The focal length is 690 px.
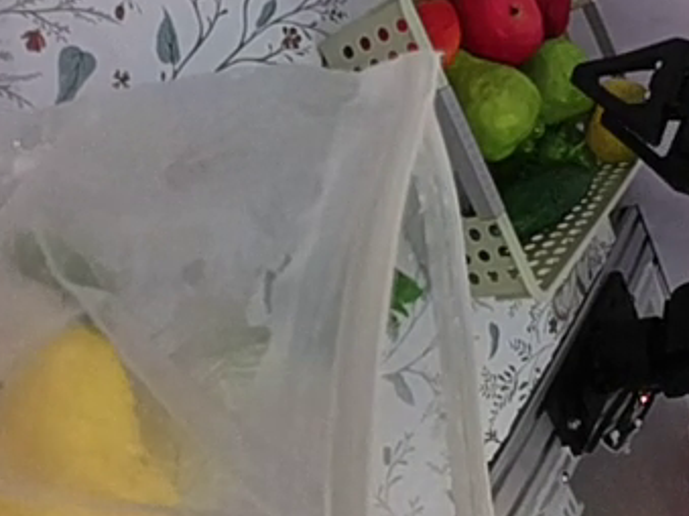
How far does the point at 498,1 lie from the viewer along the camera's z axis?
47.5 cm

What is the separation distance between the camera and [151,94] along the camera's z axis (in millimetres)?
332

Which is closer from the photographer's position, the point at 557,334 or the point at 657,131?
the point at 657,131

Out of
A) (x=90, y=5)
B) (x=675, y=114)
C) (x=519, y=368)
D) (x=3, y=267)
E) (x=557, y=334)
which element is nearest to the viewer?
(x=3, y=267)

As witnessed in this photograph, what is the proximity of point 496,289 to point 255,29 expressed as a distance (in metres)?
0.216

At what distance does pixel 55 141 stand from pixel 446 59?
26.2cm

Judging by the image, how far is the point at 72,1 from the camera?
0.311 m

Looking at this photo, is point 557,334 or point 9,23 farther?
point 557,334

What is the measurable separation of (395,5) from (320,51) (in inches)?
2.73

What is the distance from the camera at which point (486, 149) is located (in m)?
0.477

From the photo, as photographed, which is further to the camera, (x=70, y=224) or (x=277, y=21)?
(x=277, y=21)

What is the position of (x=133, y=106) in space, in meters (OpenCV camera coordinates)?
(-0.104, -0.073, 0.323)

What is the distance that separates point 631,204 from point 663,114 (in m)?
0.397

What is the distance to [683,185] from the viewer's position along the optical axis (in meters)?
0.415

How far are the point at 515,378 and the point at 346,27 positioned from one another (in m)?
0.289

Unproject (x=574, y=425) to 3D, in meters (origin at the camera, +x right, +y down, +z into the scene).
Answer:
(0.192, 0.143, 0.552)

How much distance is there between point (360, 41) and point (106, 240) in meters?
0.200

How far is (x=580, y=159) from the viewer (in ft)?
1.793

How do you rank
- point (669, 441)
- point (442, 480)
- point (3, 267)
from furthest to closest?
1. point (669, 441)
2. point (442, 480)
3. point (3, 267)

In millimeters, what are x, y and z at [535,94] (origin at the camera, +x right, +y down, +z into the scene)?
(138, -118, 478)

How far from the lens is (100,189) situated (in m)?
0.307

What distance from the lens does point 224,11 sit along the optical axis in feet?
1.239

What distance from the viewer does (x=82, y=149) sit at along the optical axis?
305 mm
